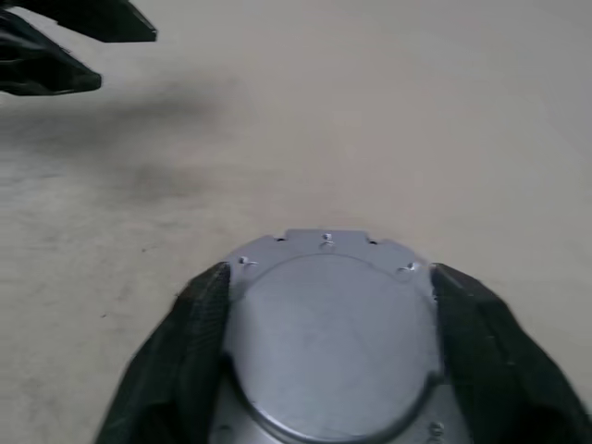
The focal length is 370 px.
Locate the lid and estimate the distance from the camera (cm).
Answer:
[333,338], 8.8 cm

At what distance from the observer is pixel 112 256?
12.8 centimetres

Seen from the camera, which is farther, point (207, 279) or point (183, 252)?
point (183, 252)

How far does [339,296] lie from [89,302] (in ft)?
0.260

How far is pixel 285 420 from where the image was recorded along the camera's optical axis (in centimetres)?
7.6

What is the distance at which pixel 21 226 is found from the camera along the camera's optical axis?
5.45 inches

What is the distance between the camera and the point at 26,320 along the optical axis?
0.111m

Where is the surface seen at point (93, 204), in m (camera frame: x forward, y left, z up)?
(0.145, 0.078, 0.006)

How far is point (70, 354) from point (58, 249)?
0.045m

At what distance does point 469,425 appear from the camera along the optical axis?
0.241 ft

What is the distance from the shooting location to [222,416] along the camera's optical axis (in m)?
0.080

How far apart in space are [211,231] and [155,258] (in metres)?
0.022

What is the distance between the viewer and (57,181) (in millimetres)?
155

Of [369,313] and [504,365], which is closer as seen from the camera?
[504,365]

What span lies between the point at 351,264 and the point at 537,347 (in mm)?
48

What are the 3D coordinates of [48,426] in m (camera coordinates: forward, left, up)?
(0.091, 0.061, -0.053)

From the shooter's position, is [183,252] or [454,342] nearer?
[454,342]

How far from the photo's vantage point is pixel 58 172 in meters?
0.159
